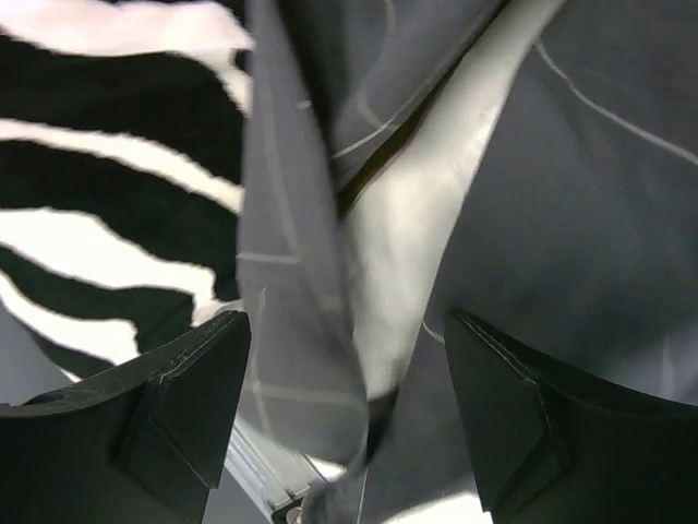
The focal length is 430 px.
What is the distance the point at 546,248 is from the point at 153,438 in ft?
0.374

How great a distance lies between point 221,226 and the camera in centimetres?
25.8

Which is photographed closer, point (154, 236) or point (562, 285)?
point (562, 285)

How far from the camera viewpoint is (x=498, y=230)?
133 millimetres

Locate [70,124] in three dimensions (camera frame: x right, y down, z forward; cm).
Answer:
(-14.8, -7.3, 22.8)

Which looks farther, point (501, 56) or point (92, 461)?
point (501, 56)

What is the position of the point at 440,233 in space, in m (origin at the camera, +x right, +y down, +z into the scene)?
(0.031, -0.009, 0.141)

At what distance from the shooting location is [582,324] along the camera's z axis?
0.130m

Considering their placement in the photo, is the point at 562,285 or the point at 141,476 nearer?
the point at 141,476

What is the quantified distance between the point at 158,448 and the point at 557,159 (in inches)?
4.84

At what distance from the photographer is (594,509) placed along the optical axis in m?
0.065

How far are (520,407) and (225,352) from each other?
0.080 meters

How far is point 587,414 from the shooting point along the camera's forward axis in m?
0.062

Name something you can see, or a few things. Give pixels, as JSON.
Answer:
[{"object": "pillow", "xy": [409, 218]}]

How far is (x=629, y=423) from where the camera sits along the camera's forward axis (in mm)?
53

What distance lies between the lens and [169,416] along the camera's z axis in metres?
0.087

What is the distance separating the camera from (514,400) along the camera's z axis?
3.53 inches

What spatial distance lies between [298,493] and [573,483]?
44.2cm
